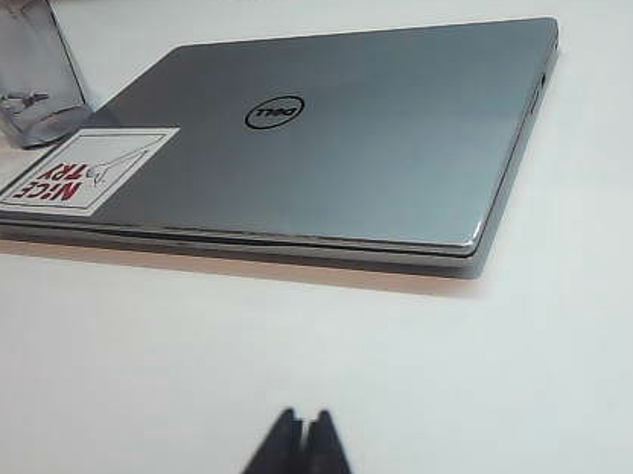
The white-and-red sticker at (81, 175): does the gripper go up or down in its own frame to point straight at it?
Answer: down
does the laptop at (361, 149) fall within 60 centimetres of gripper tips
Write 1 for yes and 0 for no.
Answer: 1
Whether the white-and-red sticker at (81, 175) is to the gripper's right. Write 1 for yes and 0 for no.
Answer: 0
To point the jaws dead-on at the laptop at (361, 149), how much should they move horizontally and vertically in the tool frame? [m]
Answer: 0.003 left, 0.107 down
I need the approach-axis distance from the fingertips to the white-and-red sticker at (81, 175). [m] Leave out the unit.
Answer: 0.303
